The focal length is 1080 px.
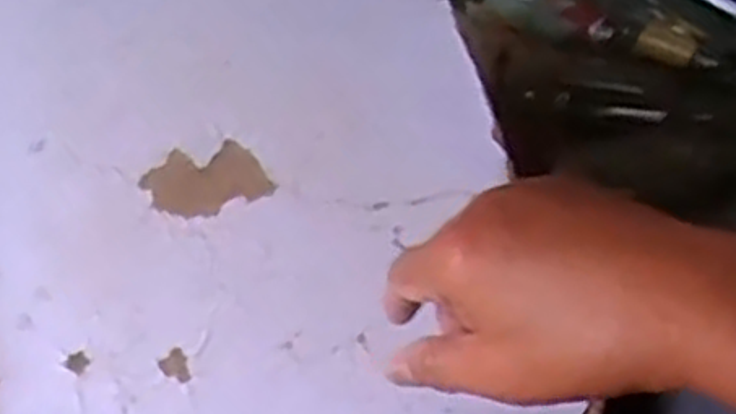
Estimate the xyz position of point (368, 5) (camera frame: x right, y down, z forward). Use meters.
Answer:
(-0.001, -0.128, 0.695)

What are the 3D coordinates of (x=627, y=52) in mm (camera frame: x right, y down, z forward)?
(228, -136, 987)

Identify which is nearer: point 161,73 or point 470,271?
point 470,271

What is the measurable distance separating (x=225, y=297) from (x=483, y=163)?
177 millimetres

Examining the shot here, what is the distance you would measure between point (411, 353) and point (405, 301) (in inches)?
0.84

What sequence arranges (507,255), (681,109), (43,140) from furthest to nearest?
(681,109), (43,140), (507,255)

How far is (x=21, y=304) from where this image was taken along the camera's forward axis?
1.926ft

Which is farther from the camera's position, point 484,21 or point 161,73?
point 484,21

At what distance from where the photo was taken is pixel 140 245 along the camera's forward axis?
61.2cm

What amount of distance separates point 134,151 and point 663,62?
1.739ft

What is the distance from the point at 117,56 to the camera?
67.5 centimetres

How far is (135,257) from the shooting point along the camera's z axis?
609mm

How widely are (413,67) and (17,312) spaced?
0.28 meters

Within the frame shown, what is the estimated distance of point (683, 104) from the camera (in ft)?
3.22

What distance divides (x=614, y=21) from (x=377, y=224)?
0.44m

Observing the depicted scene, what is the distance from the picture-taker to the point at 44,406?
0.56m

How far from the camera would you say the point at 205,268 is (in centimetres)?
60.9

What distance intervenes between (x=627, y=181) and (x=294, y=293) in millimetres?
443

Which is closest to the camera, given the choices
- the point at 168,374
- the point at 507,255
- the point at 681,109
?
the point at 507,255

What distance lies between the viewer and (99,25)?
2.237 ft

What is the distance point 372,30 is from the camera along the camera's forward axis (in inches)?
27.27

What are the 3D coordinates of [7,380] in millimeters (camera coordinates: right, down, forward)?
(-194, 94, 565)

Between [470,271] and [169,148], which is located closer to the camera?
[470,271]
